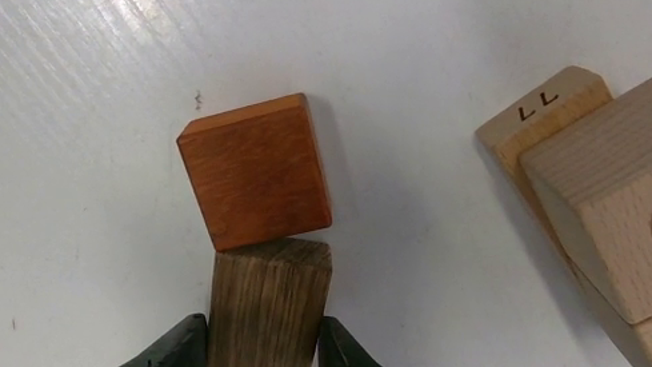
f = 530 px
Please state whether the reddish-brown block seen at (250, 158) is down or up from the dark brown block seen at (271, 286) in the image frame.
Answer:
Up.
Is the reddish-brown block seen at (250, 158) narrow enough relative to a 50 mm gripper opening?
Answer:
Yes.
